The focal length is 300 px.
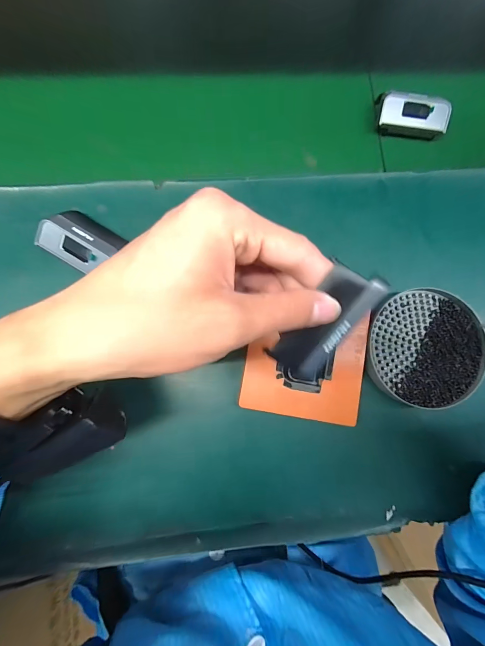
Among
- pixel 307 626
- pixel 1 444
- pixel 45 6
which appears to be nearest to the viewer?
pixel 1 444

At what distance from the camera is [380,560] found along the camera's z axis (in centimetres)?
94.7

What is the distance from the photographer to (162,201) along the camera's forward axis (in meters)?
0.309

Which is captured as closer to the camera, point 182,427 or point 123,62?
point 182,427

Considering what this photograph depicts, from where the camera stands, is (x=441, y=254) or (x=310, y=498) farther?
(x=441, y=254)

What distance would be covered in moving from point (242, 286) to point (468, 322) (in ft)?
0.828

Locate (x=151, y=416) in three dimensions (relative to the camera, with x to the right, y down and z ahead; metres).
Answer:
(-0.087, 0.089, 0.284)

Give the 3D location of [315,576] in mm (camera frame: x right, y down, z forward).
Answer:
(72, 251, 293)

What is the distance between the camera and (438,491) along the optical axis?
11.23 inches

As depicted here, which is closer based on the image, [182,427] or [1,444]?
[1,444]

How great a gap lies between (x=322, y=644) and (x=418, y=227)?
0.381 metres

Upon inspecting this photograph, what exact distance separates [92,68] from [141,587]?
1084 mm

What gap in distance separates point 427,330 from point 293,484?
0.200m

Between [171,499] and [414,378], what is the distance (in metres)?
0.257

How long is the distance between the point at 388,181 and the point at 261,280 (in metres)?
0.243

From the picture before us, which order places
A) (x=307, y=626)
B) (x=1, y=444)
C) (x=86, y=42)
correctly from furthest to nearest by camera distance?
(x=86, y=42) > (x=307, y=626) > (x=1, y=444)

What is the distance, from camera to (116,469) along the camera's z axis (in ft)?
0.889

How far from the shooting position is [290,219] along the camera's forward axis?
0.318 meters

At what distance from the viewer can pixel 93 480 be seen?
267mm

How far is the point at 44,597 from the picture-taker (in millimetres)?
490

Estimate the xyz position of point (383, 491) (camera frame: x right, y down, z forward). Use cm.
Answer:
(13.5, 16.2, 28.4)

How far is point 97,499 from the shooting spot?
268mm

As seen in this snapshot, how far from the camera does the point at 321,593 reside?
26.7 centimetres
